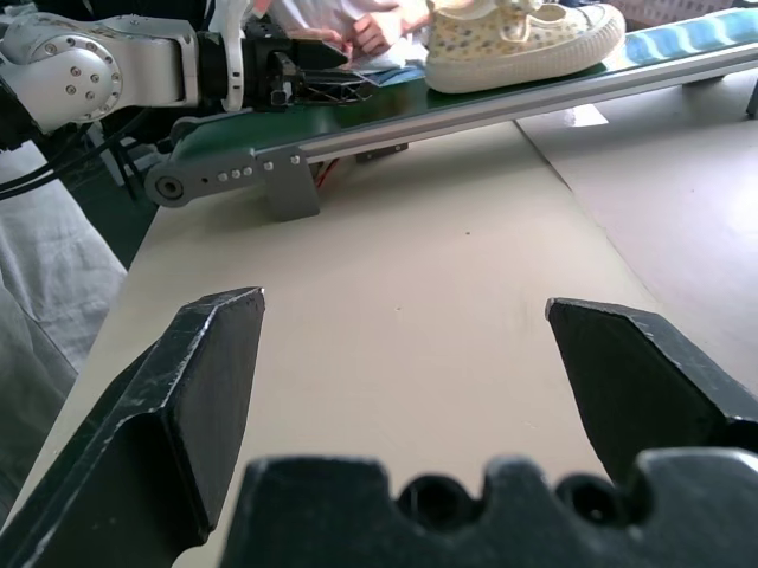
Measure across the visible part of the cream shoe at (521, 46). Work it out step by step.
Real span ≈ 14.6 cm
Opposite edges: (429, 46), (616, 46)
Span in pixels = 616 - 429 = 187 px
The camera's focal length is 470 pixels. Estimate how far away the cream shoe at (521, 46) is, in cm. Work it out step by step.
Distance = focal length * real span / span in pixels = 470 * 14.6 / 187 = 36.7 cm
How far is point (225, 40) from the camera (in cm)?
35.3
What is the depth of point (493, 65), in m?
0.368
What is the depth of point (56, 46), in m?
0.296
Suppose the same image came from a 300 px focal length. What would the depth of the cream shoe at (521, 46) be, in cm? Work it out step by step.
Distance = focal length * real span / span in pixels = 300 * 14.6 / 187 = 23.4 cm
